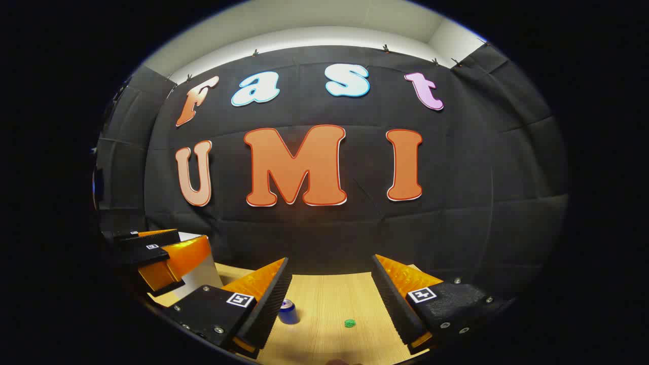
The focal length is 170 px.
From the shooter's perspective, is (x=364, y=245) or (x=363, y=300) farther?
(x=364, y=245)

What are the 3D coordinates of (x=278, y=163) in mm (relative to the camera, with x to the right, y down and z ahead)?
(-174, -98, 577)

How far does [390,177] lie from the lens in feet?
2.009

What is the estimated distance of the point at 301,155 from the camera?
0.580 meters

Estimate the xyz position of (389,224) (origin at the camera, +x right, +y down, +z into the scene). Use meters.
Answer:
(0.266, 0.180, 0.625)

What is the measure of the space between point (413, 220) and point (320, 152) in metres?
0.517

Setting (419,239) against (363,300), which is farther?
(419,239)

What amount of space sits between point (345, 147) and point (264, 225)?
1.541 feet

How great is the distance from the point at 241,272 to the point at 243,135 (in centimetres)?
71.9

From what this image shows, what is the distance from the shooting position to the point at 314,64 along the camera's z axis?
1.971 ft

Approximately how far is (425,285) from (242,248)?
73.3cm

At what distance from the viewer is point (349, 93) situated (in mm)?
608

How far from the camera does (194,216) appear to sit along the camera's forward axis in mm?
539

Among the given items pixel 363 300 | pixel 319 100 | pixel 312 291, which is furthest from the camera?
pixel 319 100

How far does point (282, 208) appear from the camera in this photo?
0.599 m

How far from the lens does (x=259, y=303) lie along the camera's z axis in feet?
0.209

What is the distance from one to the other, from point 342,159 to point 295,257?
0.498 meters

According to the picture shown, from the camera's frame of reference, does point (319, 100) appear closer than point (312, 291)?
No

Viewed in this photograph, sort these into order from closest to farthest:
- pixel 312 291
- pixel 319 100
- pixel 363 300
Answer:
pixel 363 300 → pixel 312 291 → pixel 319 100

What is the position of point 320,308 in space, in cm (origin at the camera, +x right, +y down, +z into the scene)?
(-1.8, 47.2, 40.8)

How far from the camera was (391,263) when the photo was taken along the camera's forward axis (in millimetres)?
114

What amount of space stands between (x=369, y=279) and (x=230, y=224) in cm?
66.0

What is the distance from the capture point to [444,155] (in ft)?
2.062
